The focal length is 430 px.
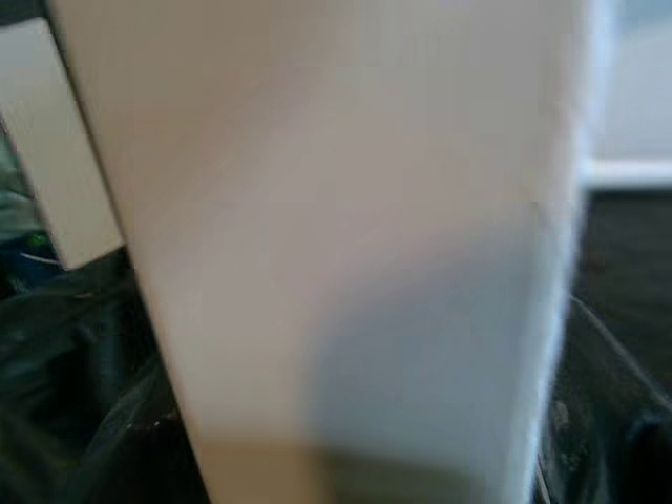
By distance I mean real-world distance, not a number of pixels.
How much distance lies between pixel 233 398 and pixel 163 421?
1.2 cm

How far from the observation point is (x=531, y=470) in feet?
0.210

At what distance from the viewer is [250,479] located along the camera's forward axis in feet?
0.204

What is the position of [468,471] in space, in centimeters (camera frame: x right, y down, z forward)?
(1.9, 3.2, 6.1)

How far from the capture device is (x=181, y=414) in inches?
2.38

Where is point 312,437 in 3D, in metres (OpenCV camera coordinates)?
(-0.003, 0.027, 0.059)

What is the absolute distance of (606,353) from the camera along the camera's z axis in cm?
6.4

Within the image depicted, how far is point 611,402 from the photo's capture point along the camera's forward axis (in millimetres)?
60

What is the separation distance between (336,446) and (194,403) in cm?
2.1

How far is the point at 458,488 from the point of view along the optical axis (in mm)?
61

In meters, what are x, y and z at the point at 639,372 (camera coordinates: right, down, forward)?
(0.044, 0.018, 0.062)

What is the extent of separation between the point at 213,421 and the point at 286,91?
0.045 meters

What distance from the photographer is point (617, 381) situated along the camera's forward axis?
6.1 centimetres

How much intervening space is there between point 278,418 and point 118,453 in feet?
0.072

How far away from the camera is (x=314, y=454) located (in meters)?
0.060

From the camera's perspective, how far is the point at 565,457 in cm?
6.3
